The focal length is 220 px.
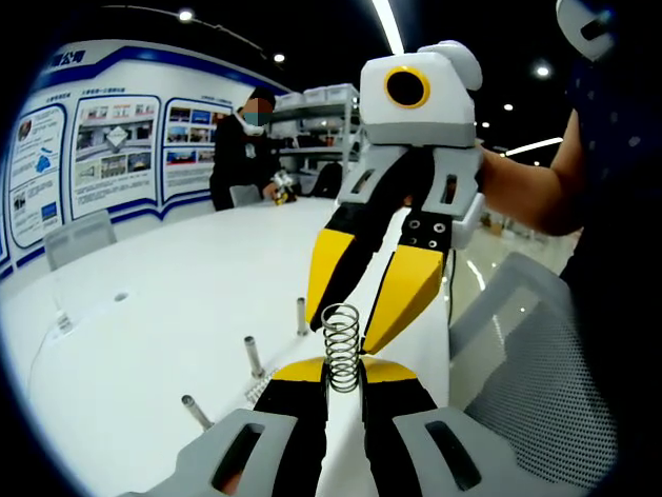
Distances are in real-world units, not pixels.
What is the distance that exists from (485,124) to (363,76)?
620.5 cm

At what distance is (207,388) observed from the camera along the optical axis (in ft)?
0.625

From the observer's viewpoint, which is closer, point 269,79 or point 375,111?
point 375,111

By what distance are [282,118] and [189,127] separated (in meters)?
1.346

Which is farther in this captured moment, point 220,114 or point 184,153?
point 220,114

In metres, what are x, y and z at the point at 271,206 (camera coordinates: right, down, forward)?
(-0.383, -0.265, 1.371)

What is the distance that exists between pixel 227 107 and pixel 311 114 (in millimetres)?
1076

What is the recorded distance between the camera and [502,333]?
0.220m

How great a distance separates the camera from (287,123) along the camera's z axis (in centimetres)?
289.6

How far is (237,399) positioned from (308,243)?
0.542 m

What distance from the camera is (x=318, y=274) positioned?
0.103 metres

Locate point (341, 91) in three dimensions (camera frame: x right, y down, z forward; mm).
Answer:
(99, -1695, 1969)

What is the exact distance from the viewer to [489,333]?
24.0cm

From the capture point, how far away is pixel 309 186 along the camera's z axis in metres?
2.580

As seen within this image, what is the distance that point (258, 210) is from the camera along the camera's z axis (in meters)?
1.256

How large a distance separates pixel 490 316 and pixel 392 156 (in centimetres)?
26.9

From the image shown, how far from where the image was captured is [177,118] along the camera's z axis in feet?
5.227

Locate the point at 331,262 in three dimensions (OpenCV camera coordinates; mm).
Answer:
(0, 7, 103)

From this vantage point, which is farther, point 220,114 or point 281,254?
point 220,114

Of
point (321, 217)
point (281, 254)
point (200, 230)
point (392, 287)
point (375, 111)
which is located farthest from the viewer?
point (321, 217)

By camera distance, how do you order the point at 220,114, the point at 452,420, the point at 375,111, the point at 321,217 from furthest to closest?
the point at 220,114 → the point at 321,217 → the point at 375,111 → the point at 452,420

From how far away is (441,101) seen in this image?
0.308 feet

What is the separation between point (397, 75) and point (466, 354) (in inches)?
13.80
